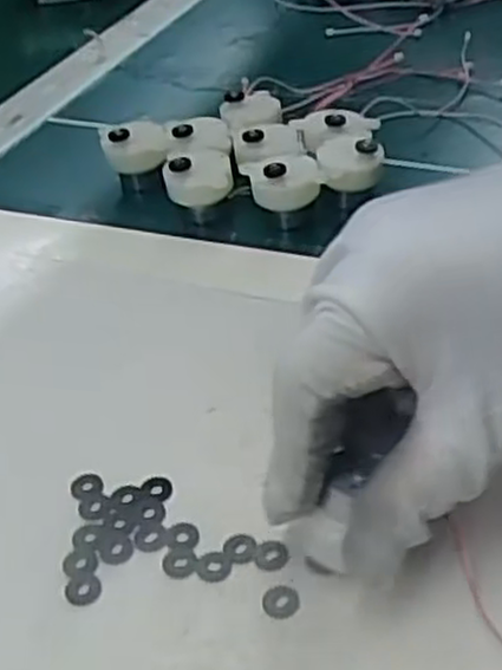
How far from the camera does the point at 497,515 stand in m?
0.277

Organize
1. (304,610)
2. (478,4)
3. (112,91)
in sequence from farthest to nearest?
(478,4)
(112,91)
(304,610)

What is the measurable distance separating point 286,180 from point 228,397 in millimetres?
119

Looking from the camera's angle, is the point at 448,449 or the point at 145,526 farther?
the point at 145,526

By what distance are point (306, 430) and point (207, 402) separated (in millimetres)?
99

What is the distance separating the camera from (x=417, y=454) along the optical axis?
23.3 centimetres

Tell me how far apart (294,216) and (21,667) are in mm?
239

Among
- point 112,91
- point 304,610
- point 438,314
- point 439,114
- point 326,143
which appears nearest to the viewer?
point 438,314

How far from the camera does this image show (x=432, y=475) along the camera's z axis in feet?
0.766

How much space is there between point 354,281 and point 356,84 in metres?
0.316

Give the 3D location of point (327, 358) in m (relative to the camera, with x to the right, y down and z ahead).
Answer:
(0.021, 0.006, 0.233)

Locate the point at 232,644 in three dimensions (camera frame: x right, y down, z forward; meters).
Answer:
(-0.005, 0.090, 0.250)

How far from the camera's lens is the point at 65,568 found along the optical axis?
0.274 meters

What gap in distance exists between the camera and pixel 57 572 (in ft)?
0.896

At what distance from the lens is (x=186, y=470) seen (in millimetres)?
303

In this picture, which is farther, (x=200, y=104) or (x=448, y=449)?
(x=200, y=104)

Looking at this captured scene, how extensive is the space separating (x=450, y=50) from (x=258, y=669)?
43.6 centimetres

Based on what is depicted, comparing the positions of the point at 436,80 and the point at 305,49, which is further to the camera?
the point at 305,49

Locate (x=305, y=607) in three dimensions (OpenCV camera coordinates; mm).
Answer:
(16, 81, 254)

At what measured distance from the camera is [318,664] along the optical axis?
0.240m

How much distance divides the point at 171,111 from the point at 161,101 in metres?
0.010

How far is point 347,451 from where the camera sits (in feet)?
0.872

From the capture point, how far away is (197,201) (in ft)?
1.368
